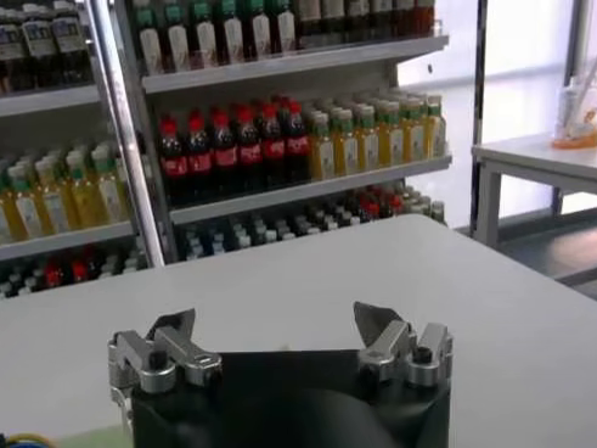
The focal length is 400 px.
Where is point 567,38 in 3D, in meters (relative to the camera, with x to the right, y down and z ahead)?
(1.284, -0.890, 2.039)

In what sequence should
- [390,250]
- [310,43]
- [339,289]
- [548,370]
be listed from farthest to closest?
[310,43] → [390,250] → [339,289] → [548,370]

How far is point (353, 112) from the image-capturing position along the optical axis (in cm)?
123.4

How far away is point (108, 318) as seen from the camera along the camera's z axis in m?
0.479

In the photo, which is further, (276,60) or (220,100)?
(220,100)

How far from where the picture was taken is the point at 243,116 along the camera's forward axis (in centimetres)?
111.1

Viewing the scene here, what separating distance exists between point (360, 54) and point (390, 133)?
240mm

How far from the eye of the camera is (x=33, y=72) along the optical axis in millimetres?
961

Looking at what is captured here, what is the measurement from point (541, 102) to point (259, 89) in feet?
5.054

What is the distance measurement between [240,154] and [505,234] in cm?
172.1

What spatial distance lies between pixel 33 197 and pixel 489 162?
47.36 inches

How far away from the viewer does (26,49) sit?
0.943m

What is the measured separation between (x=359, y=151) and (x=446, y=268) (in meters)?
0.742

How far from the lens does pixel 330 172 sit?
1.207 meters

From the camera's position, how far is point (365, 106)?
1214 mm

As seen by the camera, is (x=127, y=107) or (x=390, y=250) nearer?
(x=390, y=250)

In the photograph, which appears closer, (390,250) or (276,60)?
(390,250)

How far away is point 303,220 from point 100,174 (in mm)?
627

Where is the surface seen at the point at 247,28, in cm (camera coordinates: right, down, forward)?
(-13.9, -52.4, 107.8)

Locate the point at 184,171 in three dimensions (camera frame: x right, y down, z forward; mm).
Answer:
(-314, -144, 1082)

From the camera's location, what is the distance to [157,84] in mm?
1006

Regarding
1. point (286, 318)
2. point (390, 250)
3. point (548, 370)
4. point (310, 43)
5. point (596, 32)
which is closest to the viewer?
point (548, 370)

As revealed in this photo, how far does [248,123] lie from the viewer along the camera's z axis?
3.649ft
